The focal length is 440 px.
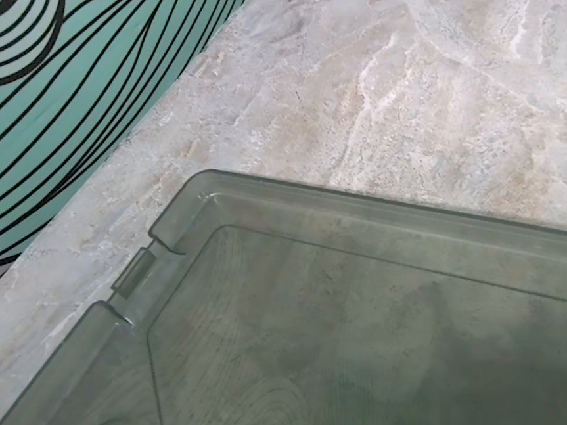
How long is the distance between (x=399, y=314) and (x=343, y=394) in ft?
0.12

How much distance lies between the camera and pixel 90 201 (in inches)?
10.50

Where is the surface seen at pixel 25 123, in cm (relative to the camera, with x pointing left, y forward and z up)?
(13.9, 30.7, 4.7)

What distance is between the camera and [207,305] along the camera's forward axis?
0.682 feet

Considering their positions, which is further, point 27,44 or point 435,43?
point 27,44

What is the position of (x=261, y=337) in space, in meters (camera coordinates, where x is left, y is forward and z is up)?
(0.007, 0.192, -0.048)

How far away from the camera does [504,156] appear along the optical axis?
0.21 metres

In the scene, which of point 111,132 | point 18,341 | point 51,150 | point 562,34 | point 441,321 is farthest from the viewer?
point 111,132

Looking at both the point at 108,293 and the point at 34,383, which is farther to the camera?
the point at 108,293

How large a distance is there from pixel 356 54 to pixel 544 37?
0.405 feet

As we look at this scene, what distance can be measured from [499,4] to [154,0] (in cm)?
24.8

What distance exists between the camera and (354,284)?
18.9 cm

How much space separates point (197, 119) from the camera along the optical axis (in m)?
0.29

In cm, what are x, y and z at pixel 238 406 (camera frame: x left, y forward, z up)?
(1.5, 17.8, -6.9)

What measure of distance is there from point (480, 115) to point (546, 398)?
0.15 m

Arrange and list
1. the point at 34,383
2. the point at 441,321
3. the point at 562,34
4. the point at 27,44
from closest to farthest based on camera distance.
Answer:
the point at 441,321 < the point at 34,383 < the point at 562,34 < the point at 27,44

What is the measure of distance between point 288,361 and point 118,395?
65 millimetres

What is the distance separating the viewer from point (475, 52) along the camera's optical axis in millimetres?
261

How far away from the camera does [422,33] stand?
286 millimetres

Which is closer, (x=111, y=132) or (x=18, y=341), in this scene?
(x=18, y=341)

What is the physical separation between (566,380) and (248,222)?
0.15m

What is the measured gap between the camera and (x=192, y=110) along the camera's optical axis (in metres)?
0.29

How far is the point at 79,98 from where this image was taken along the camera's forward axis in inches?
13.03
